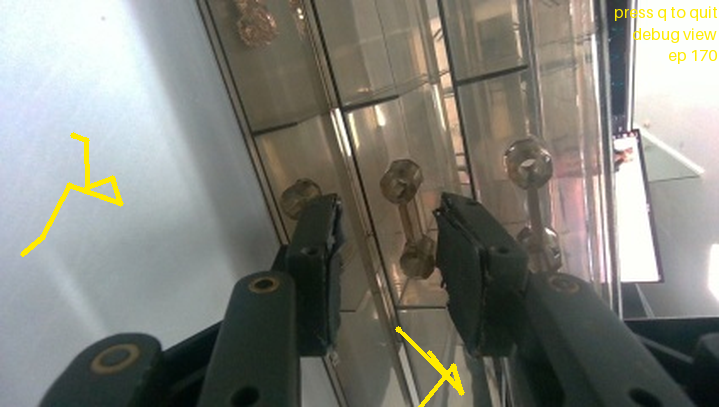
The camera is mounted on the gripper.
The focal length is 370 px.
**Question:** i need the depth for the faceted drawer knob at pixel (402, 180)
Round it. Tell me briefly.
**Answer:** Estimated at 4 inches.

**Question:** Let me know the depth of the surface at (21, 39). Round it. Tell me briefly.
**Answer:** It's about 3 inches away.

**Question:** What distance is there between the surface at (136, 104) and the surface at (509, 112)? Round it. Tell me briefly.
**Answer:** My estimate is 4 inches.

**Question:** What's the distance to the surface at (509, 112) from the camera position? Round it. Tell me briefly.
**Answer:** 4 inches or so.

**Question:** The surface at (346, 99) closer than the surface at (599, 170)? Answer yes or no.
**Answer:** No.

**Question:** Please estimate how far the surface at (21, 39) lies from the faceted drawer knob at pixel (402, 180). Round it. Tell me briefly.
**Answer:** The distance is about 3 inches.

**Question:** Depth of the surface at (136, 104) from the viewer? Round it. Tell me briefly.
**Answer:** Somewhere near 4 inches.

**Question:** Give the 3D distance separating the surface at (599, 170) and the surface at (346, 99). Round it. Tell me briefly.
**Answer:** Just about 3 inches.

